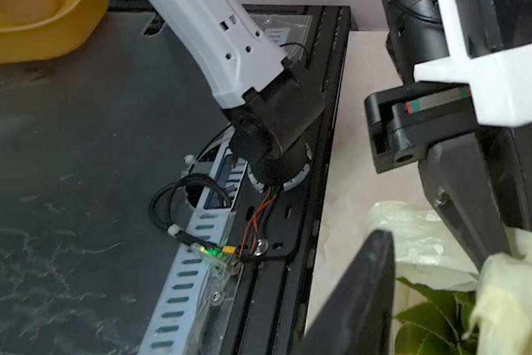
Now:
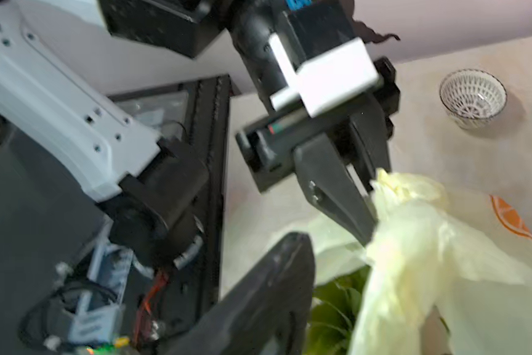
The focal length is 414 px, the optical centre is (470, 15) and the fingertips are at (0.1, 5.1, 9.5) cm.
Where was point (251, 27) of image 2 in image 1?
out of view
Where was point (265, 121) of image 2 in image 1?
[403, 95]
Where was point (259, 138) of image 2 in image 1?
[393, 115]
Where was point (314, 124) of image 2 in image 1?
[465, 119]
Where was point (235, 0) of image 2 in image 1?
out of view
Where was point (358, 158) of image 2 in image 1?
[502, 169]
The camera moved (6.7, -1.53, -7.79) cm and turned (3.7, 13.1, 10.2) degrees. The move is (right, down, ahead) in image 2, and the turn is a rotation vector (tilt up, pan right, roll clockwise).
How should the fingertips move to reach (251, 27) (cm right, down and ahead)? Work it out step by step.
Match in image 1: out of view, so can't triangulate
Estimated depth ≈ 29.2 cm
Right of the camera = (x − centre x) × depth ÷ focal length = (251 − 470) × 29.2 ÷ 414 = -15.4 cm
Down from the camera = (y − centre y) × depth ÷ focal length = (27 − 15) × 29.2 ÷ 414 = 0.8 cm
Offset = (right, down, depth) − fingertips = (-15.4, 0.8, 29.2) − (0.1, 5.1, 9.5) = (-15.5, -4.3, 19.7) cm
Would the fingertips close on that exact spot? no
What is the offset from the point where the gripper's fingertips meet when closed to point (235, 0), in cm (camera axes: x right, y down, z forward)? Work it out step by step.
Match in image 1: out of view, so can't triangulate
Estimated depth ≈ 29.6 cm
Right of the camera = (x − centre x) × depth ÷ focal length = (235 − 470) × 29.6 ÷ 414 = -16.8 cm
Down from the camera = (y − centre y) × depth ÷ focal length = (0 − 15) × 29.6 ÷ 414 = -1.1 cm
Offset = (right, down, depth) − fingertips = (-16.8, -1.1, 29.6) − (0.1, 5.1, 9.5) = (-16.9, -6.2, 20.1) cm
Would the fingertips close on that exact spot? no
